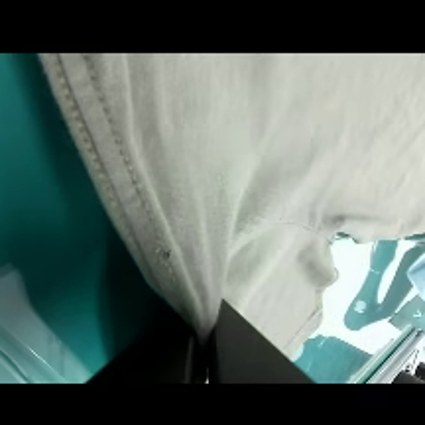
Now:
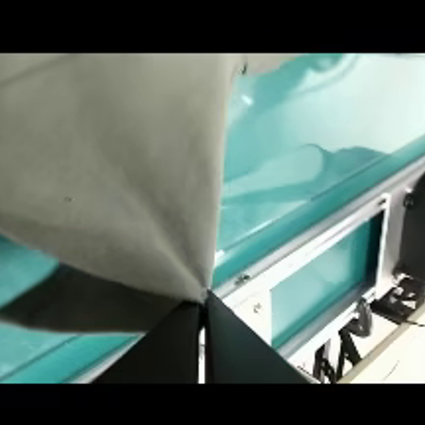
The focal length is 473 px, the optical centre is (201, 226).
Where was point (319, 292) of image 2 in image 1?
out of view
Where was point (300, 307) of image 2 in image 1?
out of view
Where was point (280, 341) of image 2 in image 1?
out of view
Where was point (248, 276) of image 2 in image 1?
out of view
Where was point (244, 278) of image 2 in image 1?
out of view
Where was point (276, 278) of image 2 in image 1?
out of view
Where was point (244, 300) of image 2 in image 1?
out of view
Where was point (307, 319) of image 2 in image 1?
out of view
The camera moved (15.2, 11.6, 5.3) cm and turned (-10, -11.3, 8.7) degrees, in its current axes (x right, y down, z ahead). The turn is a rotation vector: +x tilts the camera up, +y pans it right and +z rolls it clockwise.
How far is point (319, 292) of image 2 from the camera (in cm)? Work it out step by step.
In image 1: out of view, so can't triangulate
Estimated depth ≈ 51.9 cm
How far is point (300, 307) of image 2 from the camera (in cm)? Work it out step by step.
In image 1: out of view, so can't triangulate
Estimated depth ≈ 50.0 cm
